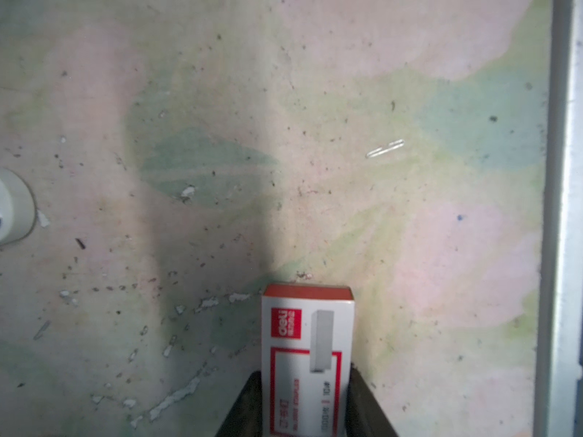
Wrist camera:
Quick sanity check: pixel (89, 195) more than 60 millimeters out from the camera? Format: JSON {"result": true}
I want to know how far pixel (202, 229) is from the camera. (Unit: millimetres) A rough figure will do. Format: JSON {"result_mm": 94}
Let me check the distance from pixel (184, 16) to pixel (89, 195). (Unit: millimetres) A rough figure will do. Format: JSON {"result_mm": 70}
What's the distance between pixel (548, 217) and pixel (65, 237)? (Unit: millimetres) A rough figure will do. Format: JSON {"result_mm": 178}
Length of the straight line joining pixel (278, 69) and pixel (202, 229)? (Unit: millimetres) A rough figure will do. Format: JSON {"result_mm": 59}
